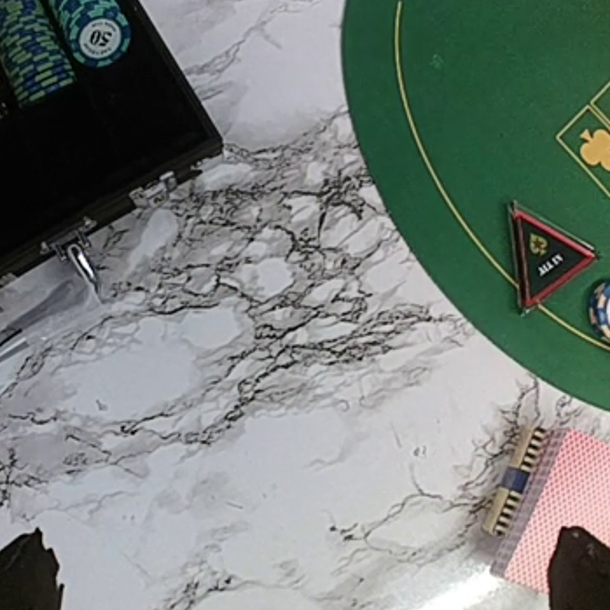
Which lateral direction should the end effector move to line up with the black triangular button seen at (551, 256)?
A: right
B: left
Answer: A
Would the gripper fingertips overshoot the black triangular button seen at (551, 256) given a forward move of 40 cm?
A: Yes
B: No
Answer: A
